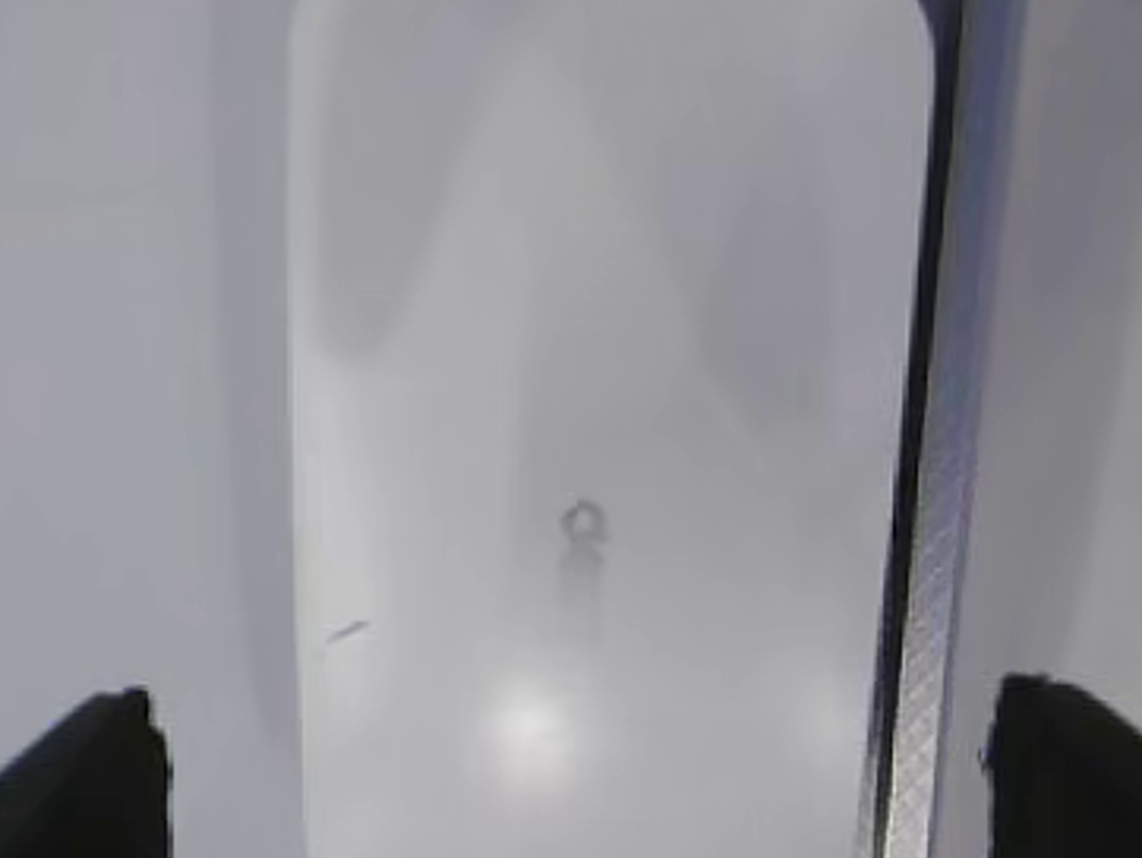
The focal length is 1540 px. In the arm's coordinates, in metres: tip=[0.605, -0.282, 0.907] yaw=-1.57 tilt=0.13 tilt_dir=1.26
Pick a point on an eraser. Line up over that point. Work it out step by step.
Eraser: at (597, 468)
Where the gripper would land: (615, 529)
Gap right in the image ≈ -0.002 m
Gap up in the image ≈ 0.007 m
Image right, in the arm's axes = (cos(yaw), sin(yaw)) = (cos(-1.57), sin(-1.57)) = (0.001, -1.000)
Image up, in the arm's axes = (-sin(yaw), cos(yaw)) = (1.000, 0.001)
Move = gap right × image right + gap up × image up = -0.002 × (0.001, -1.000) + 0.007 × (1.000, 0.001) = (0.007, 0.002) m
New position = tip + move = (0.605, -0.282) + (0.007, 0.002) = (0.612, -0.280) m
Length of the move = √(0.007² + 0.002²) = 0.007 m
Already lined up (within 0.02 m)? 0.007 < 0.02, so yes
